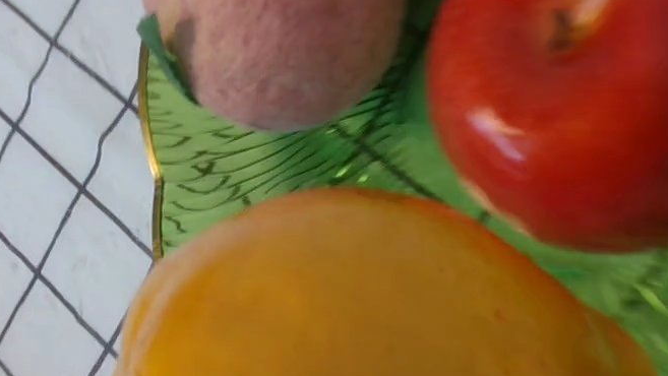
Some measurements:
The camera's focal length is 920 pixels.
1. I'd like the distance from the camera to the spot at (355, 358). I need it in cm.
Approximately 9.6 cm.
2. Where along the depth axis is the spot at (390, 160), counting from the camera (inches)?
About 11.0 in.
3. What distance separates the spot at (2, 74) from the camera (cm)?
Roughly 37.6 cm.
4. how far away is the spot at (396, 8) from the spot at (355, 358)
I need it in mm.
I'd say 158 mm.
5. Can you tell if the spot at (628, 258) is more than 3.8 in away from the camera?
Yes.
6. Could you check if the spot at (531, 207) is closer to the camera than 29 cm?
Yes.
